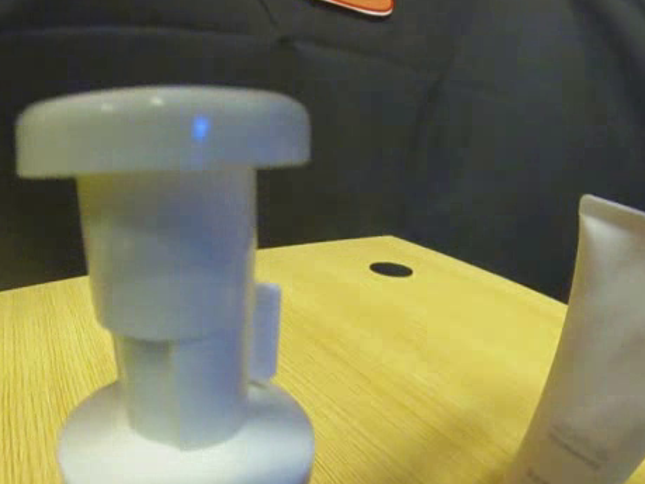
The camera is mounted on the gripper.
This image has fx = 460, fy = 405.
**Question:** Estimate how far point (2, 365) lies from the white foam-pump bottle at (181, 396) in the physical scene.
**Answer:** around 29.6 cm

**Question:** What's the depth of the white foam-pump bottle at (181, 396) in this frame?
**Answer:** around 6.5 cm

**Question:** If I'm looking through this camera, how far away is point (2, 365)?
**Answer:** around 25.9 cm

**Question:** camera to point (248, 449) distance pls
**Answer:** around 7.1 cm

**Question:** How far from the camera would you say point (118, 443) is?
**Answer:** around 6.6 cm

